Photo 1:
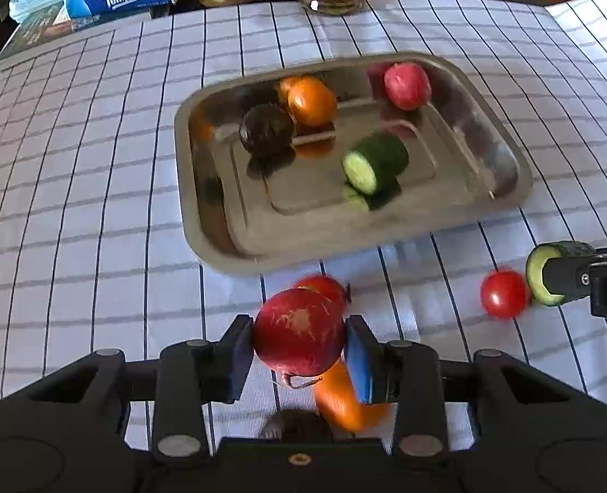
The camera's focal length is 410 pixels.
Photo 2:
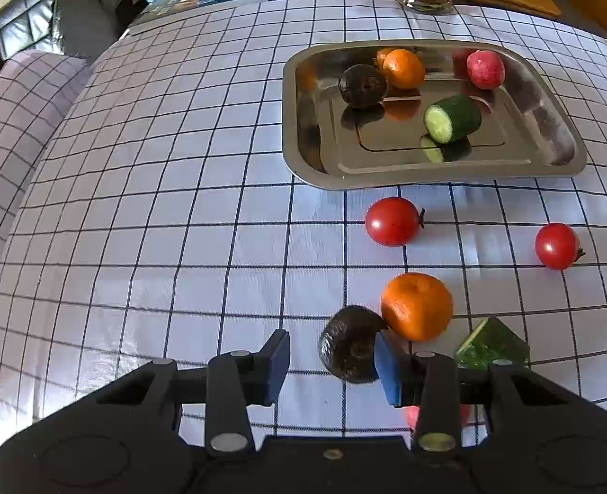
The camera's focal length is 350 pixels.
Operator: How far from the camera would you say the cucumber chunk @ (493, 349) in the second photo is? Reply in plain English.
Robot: It's roughly 168 millimeters from the lens.
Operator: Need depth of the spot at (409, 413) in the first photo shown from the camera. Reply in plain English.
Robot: 72 millimeters.
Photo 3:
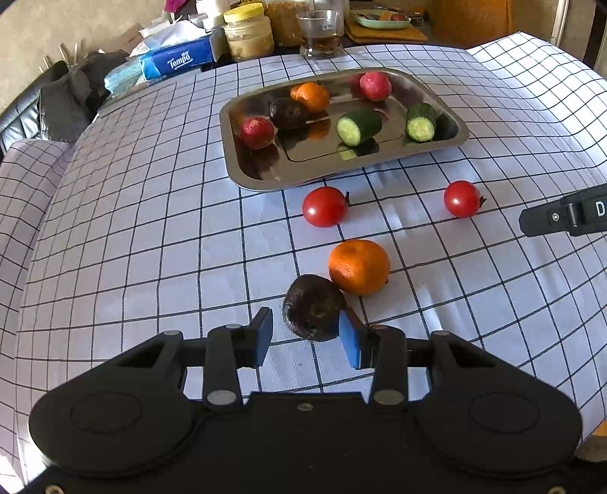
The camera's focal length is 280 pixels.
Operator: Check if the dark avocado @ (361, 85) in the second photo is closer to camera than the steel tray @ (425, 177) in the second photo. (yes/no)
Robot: no
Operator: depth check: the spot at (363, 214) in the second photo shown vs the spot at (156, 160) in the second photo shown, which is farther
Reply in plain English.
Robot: I think the spot at (156, 160) in the second photo shown.
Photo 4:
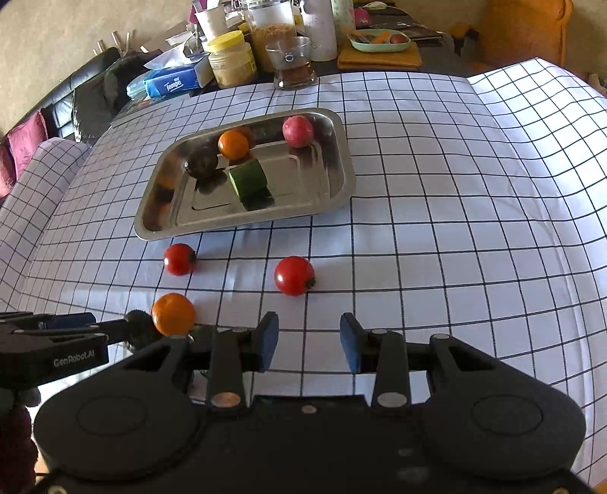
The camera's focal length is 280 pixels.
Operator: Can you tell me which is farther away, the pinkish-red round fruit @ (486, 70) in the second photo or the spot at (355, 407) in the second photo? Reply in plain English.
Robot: The pinkish-red round fruit @ (486, 70) in the second photo, by depth.
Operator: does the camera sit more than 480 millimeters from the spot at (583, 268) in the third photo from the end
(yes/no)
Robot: no
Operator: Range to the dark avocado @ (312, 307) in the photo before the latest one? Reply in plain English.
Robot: 176 millimeters from the camera.
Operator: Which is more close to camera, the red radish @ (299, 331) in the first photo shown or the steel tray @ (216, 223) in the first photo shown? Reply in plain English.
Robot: The closer one is the red radish.
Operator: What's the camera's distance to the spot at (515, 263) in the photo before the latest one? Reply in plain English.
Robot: 203 millimeters or so.
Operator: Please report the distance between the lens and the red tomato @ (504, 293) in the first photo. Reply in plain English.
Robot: 236 millimeters or so.
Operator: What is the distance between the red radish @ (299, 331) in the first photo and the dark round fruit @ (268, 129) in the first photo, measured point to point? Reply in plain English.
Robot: Somewhere around 206 millimeters.
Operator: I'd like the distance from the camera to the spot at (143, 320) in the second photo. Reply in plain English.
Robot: It's 241 millimeters away.
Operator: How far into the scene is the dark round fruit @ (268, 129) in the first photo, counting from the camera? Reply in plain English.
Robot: Depth: 308 millimeters.
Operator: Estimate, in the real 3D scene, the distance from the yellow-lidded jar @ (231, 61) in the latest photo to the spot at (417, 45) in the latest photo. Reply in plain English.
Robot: It's about 459 millimeters.
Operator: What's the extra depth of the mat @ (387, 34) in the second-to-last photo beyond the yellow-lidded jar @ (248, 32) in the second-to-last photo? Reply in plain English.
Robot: By about 67 millimeters.
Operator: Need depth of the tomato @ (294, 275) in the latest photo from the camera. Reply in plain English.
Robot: Looks like 231 millimeters.
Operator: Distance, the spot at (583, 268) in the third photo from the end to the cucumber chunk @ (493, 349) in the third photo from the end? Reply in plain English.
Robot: About 127 millimeters.
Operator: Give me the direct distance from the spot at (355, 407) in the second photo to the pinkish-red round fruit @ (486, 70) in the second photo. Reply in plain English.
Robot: It comes to 318 millimeters.
